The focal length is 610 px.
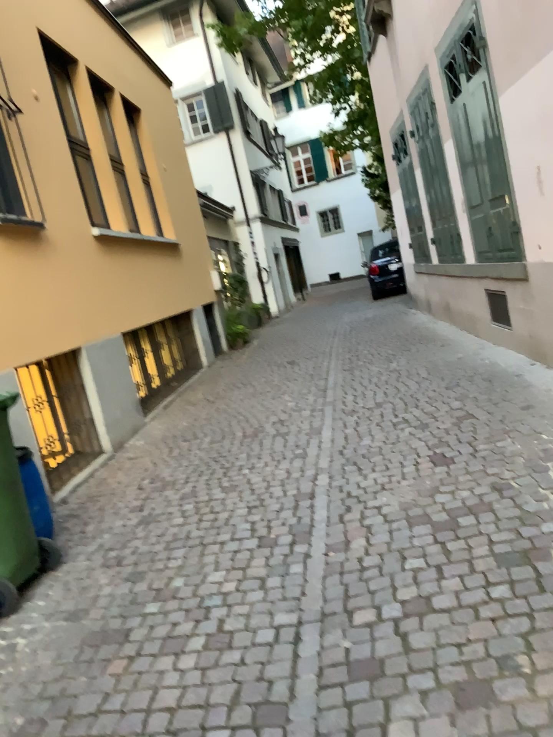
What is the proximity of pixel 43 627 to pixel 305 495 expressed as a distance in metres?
1.58

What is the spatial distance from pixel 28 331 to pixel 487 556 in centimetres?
358

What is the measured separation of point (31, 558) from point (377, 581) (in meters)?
1.78

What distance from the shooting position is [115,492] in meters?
4.42

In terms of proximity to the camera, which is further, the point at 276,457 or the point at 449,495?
the point at 276,457

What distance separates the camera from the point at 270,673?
2123 millimetres

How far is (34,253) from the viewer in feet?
15.8

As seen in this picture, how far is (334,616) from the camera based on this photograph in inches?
93.3

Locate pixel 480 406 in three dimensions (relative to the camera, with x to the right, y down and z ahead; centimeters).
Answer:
(151, 33, 452)

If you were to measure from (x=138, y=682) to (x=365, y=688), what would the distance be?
83 cm

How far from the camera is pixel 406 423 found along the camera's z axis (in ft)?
15.0

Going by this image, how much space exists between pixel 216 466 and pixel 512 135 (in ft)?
10.7

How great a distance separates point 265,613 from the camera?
2.49 meters

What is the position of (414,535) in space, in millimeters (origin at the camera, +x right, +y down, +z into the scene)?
(643, 807, 2832)

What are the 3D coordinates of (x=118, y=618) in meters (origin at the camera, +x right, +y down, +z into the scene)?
(-0.68, 1.12, 2.67)

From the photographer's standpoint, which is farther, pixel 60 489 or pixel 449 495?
pixel 60 489

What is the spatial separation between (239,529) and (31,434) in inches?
62.7

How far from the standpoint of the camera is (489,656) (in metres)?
1.93

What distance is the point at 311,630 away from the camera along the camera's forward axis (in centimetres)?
231

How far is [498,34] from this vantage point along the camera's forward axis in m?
4.19
